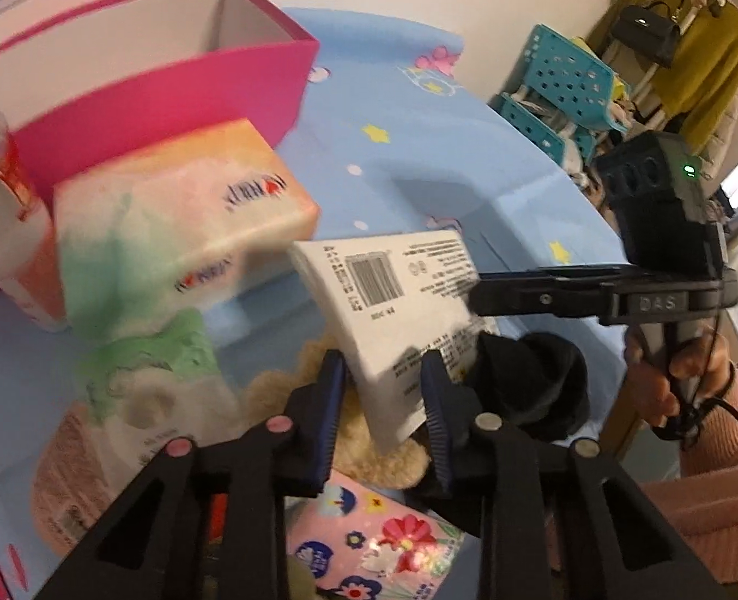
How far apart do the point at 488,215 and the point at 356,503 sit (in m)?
0.246

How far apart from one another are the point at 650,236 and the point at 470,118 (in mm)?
291

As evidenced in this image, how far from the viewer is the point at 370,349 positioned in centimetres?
12.2

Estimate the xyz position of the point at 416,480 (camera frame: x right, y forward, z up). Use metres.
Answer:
(0.020, 0.130, -0.079)

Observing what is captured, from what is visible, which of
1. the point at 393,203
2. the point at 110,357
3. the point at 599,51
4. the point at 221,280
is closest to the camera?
the point at 110,357

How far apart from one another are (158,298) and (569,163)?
2.957ft

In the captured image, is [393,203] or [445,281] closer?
[445,281]

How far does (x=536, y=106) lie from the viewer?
64.2 centimetres

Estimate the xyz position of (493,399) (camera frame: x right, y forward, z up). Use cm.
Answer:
(5.4, 13.6, -4.4)

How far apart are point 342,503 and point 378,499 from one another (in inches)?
0.64

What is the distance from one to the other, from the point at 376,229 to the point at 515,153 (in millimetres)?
251

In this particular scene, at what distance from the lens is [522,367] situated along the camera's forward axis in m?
0.140

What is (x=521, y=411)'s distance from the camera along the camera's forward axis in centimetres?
13.0

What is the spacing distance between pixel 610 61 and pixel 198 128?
1.190 meters

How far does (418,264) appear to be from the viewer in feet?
0.494

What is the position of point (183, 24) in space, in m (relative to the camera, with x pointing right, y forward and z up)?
(-0.178, 0.194, 0.250)

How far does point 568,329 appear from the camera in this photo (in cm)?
24.2

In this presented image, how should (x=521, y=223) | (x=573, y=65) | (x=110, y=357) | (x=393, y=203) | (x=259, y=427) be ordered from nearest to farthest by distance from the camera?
(x=259, y=427) < (x=110, y=357) < (x=393, y=203) < (x=521, y=223) < (x=573, y=65)

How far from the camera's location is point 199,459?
0.067 meters

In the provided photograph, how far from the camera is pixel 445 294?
0.154 metres

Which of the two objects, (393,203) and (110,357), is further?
(393,203)

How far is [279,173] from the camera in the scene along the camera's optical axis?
15.3 cm

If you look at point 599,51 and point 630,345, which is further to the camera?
point 599,51
